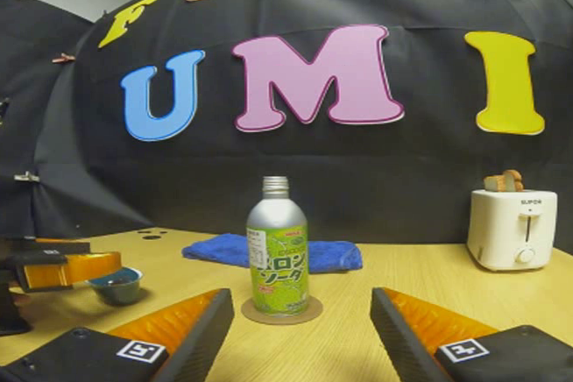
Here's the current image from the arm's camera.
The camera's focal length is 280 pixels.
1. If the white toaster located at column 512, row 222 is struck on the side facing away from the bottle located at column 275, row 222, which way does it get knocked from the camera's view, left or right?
Left.
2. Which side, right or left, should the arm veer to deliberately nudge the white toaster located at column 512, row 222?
Right.
